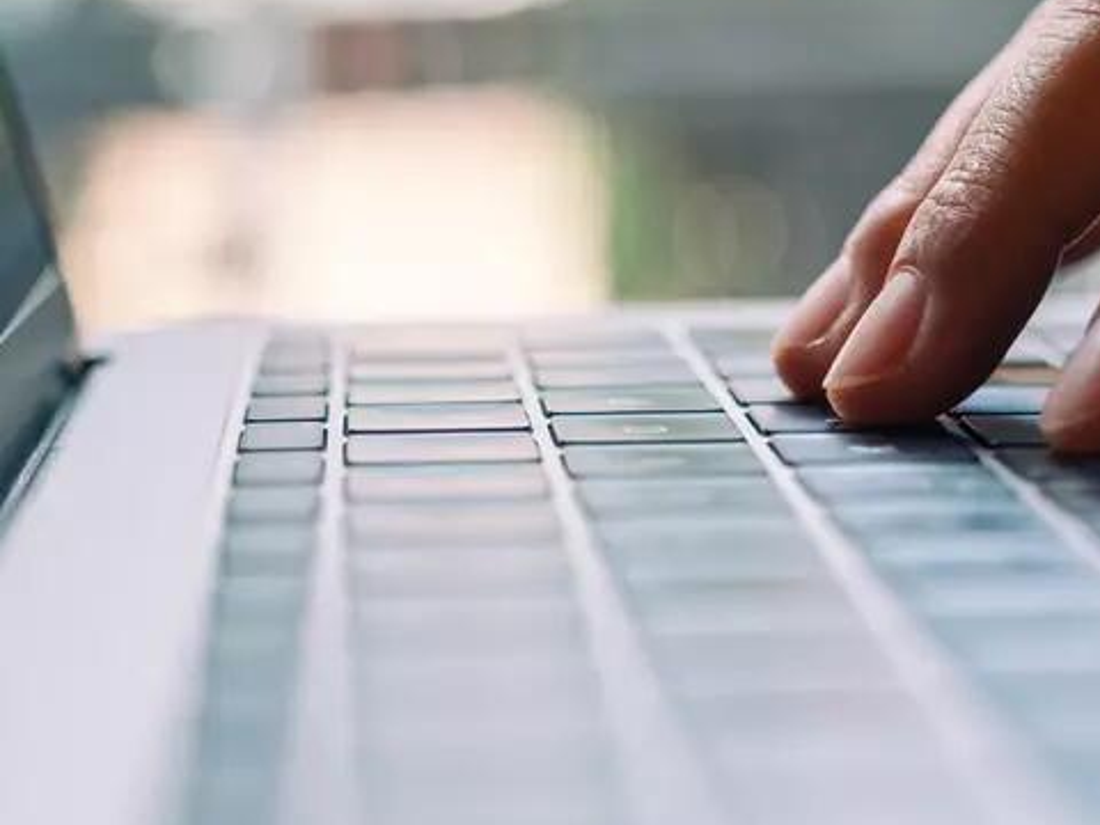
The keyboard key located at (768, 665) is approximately 0.6 inches in width.
